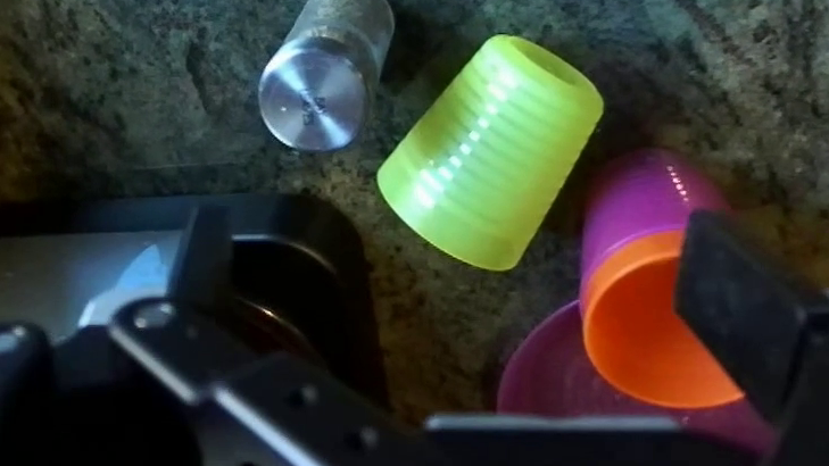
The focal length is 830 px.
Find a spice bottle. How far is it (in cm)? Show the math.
Location: (333, 57)
Opposite edges: (279, 48), (379, 84)
Span in the image = √((379 - 279)² + (84 - 48)²) = 106 px
Real span ≈ 4.1 cm
Depth = focal length × real span / span in the image = 830 × 4.1 / 106 = 32.1 cm
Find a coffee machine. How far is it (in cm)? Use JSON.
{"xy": [3, 291], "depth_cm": 41.7}
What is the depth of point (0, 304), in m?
0.41
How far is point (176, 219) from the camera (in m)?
0.45
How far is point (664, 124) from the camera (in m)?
0.39
